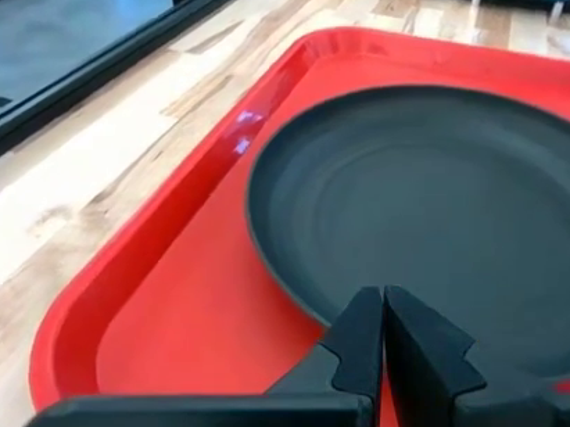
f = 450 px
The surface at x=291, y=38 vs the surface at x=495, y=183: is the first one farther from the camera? Yep.
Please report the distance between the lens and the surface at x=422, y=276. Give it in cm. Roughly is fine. 25
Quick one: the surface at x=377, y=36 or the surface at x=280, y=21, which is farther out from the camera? surface at x=280, y=21
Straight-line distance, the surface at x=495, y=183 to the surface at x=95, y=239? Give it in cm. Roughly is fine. 27
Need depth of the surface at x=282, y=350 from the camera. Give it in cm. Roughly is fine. 23
